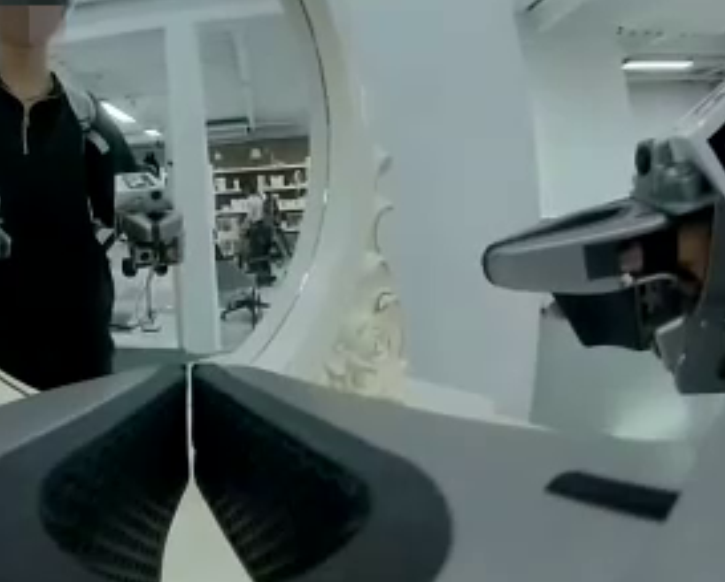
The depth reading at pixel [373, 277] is 0.520 m.
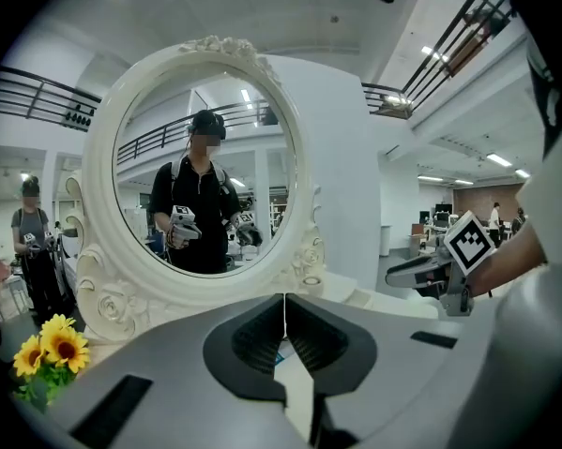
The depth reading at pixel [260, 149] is 2.708 m.
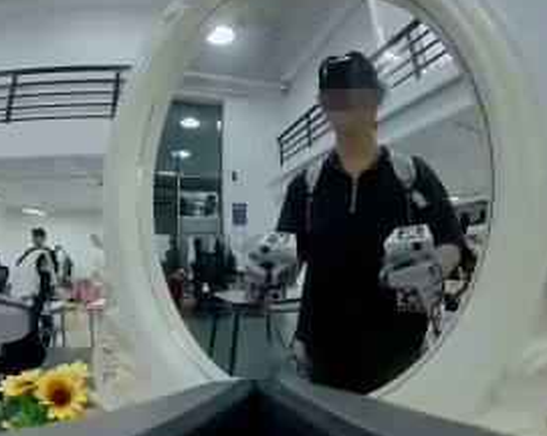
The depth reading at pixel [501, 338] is 0.208 m.
